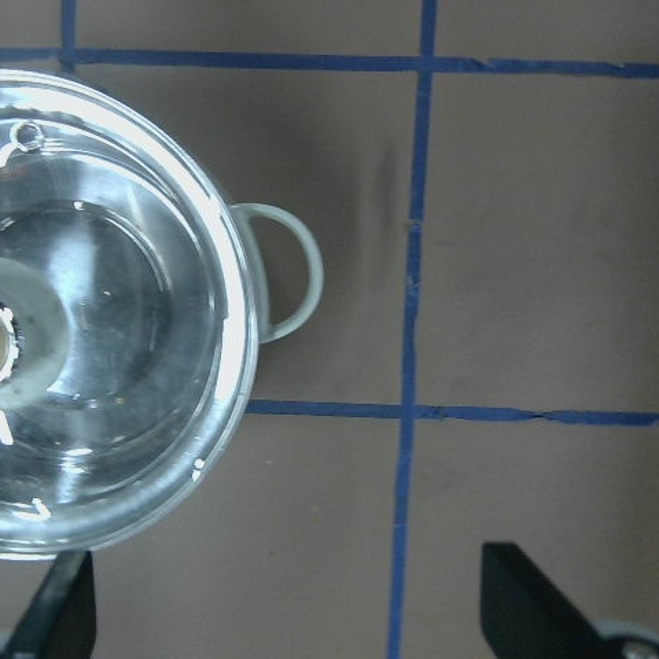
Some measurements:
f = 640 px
Find the left/right offset of the lid at [28, 328] relative to the tips of the gripper. Answer in a sentence.
=> That's 10.2 centimetres to the left.
What's the along-axis gap between the gripper tips and the lid at [28, 328]? Tell me briefly.
=> 12.0 centimetres ahead.
tell me up or down in the wrist image to point at the lid at [28, 328]
Answer in a sentence.
=> It's up.
